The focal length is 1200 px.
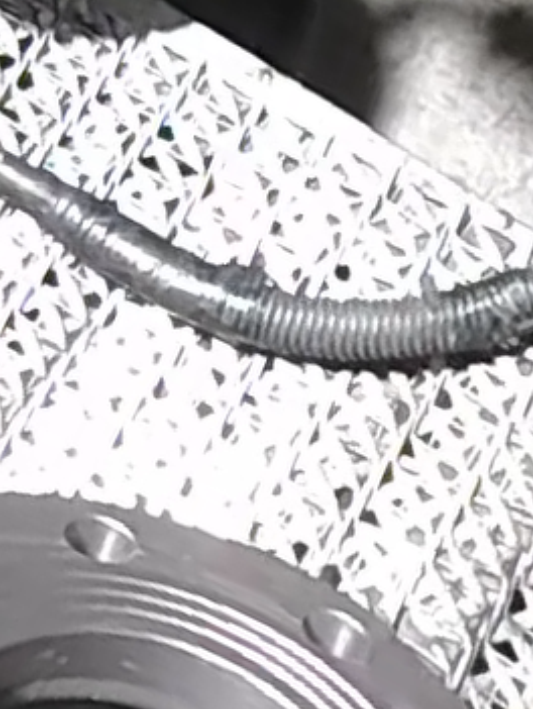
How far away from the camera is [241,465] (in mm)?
431

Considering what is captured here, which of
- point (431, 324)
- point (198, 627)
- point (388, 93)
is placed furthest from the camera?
point (388, 93)

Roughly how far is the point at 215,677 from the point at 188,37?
0.854 feet

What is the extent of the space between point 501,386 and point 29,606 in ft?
0.658

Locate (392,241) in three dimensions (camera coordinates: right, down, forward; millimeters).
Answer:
(47, -42, 448)

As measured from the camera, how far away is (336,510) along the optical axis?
428 mm

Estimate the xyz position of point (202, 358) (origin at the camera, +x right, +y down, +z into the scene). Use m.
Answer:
(-0.023, 0.001, 0.443)

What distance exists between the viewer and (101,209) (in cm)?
43.4

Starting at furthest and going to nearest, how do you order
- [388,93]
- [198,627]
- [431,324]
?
[388,93] → [431,324] → [198,627]

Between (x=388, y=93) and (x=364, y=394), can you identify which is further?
(x=388, y=93)

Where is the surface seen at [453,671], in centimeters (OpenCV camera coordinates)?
(6.2, 10.3, 41.4)

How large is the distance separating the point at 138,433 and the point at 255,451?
42 millimetres

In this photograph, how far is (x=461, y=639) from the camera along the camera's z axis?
16.40 inches

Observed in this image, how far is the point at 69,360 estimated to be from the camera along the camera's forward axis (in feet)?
1.453

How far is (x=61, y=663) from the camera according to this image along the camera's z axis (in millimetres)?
301

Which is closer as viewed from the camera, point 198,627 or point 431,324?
point 198,627

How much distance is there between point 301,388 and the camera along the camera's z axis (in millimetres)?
437

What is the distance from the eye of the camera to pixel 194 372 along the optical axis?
44.2cm

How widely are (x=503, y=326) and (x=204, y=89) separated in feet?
0.493

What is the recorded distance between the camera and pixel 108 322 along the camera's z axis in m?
0.445

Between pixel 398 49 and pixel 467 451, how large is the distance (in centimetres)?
33.3

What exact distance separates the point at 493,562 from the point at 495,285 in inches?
3.70

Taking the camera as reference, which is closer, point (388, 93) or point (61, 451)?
point (61, 451)
